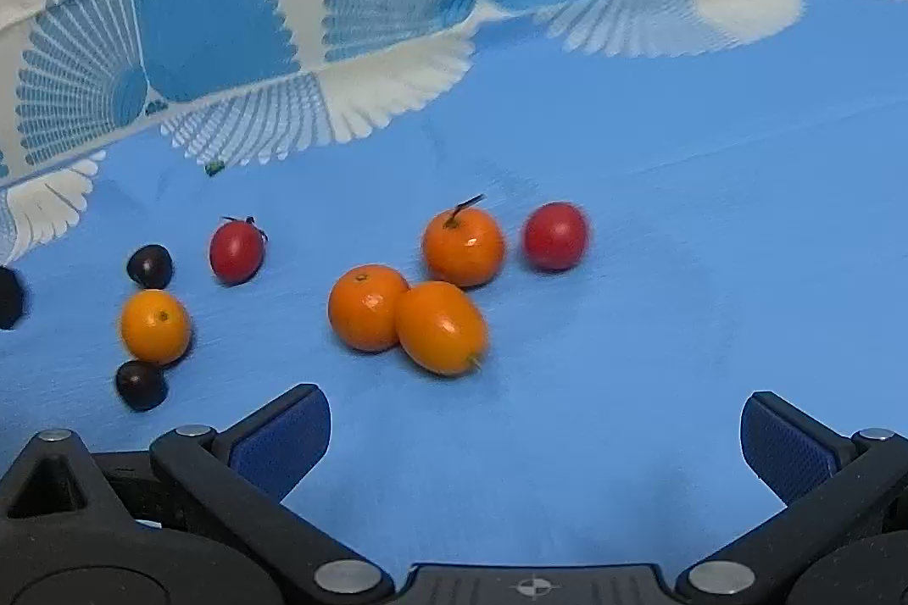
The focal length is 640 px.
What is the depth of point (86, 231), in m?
0.36
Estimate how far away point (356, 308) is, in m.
0.26
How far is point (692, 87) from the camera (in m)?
0.39
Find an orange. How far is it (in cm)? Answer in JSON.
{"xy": [361, 307], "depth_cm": 25.6}
